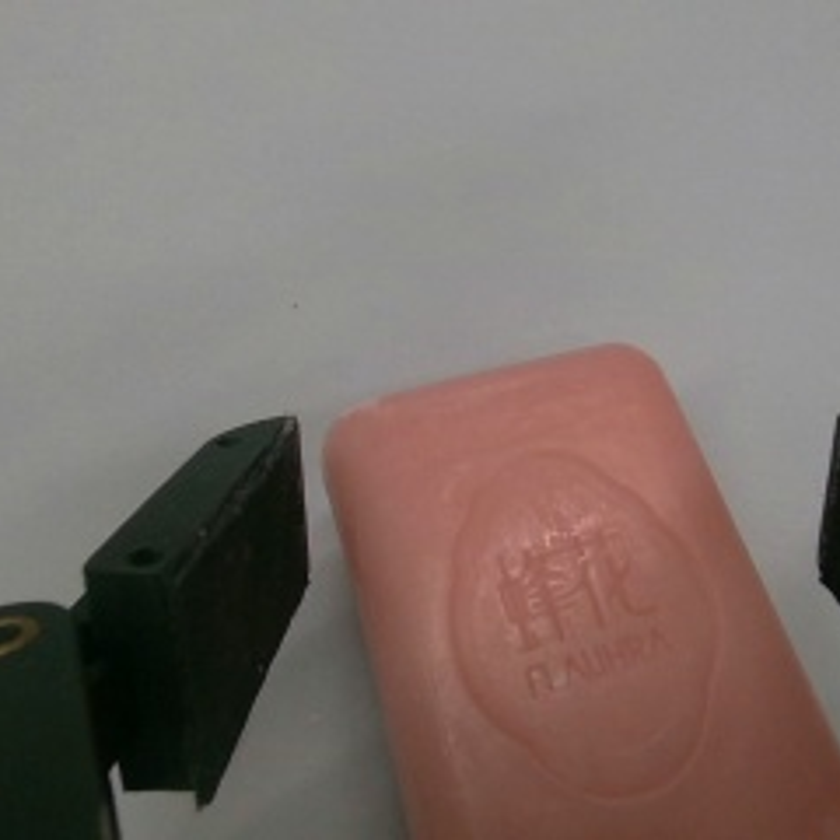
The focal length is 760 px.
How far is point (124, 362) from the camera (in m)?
0.139
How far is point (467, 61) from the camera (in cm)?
18.1
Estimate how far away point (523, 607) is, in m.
0.092
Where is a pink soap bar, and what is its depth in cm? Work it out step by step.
Location: (603, 708)
Opposite edges: (381, 675), (758, 585)
Span in pixels = sqrt((758 - 381)**2 + (675 - 585)**2) = 388 px
Physical span ~ 4.8 cm
Depth = focal length * physical span / span in pixels = 760 * 4.8 / 388 = 9.4 cm
